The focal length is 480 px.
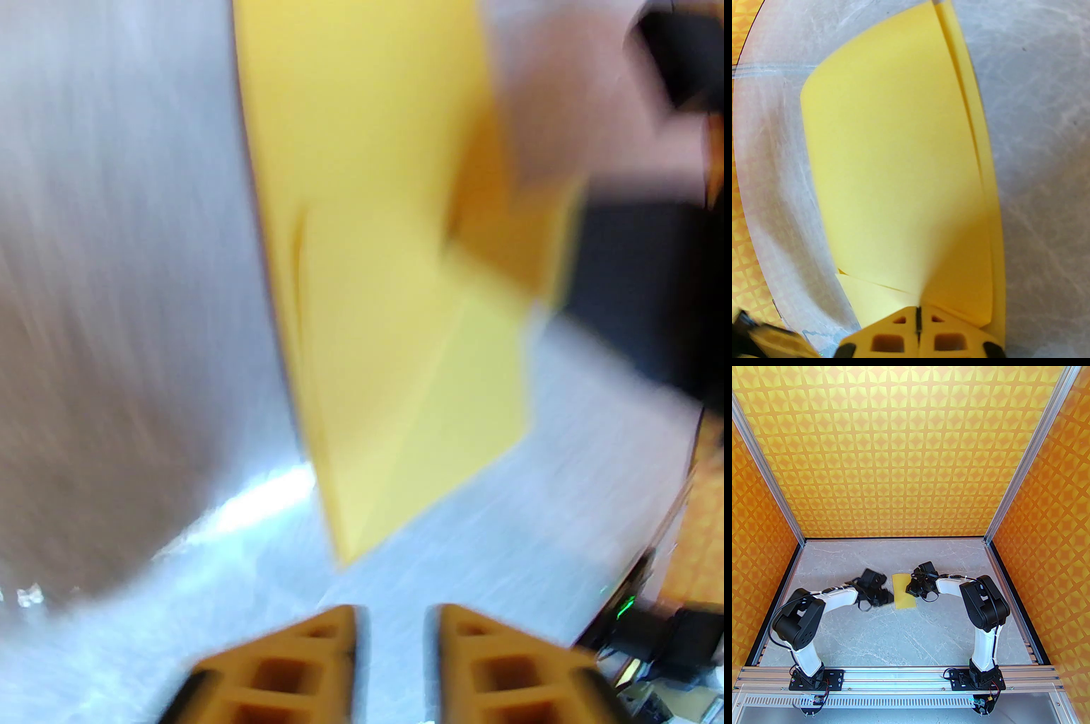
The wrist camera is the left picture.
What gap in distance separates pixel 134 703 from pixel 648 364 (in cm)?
16.6

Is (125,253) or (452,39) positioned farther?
(452,39)

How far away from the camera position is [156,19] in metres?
0.071

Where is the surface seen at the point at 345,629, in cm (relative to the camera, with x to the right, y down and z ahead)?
(-0.3, 4.7, 7.5)

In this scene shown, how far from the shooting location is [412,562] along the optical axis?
0.500 feet

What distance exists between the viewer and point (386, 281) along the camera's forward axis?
123 millimetres

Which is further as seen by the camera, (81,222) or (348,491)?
(348,491)

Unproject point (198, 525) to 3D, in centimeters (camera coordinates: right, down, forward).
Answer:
(-3.8, 3.7, 10.0)

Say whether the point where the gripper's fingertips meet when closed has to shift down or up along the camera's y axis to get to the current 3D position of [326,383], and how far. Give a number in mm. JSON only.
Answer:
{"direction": "up", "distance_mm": 44}

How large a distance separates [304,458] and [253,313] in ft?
0.127

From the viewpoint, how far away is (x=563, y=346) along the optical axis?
7.58 inches

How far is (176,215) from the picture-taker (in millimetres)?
86

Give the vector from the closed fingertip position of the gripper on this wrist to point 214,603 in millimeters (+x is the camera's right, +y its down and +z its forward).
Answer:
(-37, 12, 15)

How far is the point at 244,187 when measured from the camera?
0.308 ft

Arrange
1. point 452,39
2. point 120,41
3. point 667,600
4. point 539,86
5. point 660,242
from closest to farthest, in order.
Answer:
point 120,41
point 660,242
point 452,39
point 539,86
point 667,600

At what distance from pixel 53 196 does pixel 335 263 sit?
0.222ft

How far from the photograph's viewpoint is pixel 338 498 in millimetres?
126

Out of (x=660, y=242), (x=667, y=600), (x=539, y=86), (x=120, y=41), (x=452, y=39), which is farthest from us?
(x=667, y=600)

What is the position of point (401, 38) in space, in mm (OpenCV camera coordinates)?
(10, -92, 110)

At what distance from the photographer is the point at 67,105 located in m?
0.066

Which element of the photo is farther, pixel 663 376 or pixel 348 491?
pixel 348 491

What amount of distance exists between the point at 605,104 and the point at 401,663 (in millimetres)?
282

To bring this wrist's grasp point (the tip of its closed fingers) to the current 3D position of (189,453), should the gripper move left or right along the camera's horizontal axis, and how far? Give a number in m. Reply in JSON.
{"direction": "left", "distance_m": 0.036}

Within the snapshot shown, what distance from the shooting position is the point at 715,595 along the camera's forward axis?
1.772 feet

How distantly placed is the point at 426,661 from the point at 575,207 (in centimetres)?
18.4

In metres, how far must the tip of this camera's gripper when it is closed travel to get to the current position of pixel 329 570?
0.041

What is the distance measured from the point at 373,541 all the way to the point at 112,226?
0.112 meters
